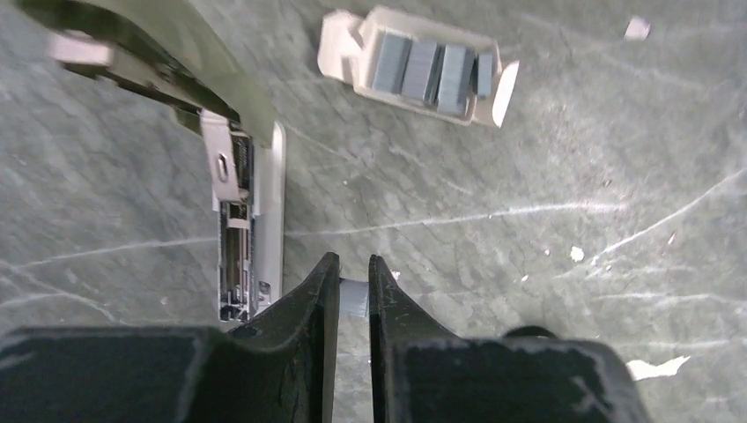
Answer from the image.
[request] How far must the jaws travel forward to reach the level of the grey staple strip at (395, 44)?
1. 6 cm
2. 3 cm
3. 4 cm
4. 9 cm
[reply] 4.
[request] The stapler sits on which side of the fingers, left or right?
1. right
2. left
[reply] 2.
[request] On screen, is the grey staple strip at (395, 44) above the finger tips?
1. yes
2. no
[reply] 1.
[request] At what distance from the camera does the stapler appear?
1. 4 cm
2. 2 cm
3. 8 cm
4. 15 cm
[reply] 3.
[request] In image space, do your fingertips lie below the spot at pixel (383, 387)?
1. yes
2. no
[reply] 2.
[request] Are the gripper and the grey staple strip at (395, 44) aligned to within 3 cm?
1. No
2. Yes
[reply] 1.
